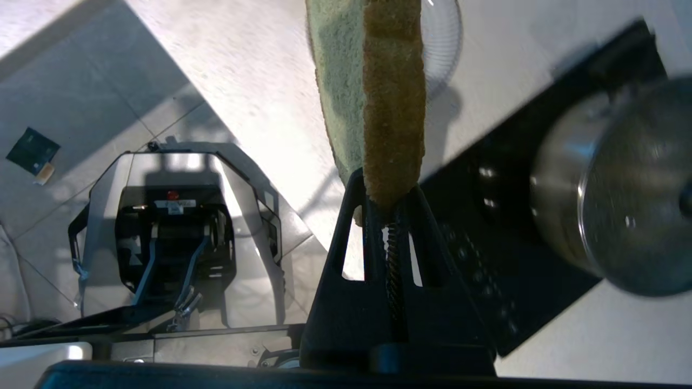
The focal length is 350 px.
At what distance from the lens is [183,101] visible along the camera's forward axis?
1183mm

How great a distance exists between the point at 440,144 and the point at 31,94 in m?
1.356

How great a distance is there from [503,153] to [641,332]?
0.389 metres

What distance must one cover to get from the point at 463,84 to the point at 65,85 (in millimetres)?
1293

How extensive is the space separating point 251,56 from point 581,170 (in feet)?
1.202

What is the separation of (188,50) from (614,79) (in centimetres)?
54.1

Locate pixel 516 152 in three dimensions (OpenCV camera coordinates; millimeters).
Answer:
(221, -57, 457)

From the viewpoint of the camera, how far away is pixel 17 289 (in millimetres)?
1137

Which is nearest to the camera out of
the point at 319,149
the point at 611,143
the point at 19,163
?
the point at 611,143

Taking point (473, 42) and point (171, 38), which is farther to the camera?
point (473, 42)

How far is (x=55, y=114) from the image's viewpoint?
1.139 m

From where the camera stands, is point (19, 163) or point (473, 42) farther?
point (19, 163)

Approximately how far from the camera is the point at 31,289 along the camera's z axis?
1.142m

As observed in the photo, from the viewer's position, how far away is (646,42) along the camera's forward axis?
0.478 m

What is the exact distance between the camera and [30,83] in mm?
1118

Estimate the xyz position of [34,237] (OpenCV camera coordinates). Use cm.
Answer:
(-102.9, 13.8, 114.1)

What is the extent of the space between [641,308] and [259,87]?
654mm

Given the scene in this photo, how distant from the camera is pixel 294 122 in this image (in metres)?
0.415

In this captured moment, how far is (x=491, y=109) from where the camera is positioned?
0.456 metres

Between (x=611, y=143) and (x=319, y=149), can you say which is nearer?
(x=611, y=143)

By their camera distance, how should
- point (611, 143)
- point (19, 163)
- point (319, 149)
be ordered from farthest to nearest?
point (19, 163), point (319, 149), point (611, 143)

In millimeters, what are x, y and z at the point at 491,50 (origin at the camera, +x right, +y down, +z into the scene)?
(185, -187, 448)

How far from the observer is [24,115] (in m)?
1.129
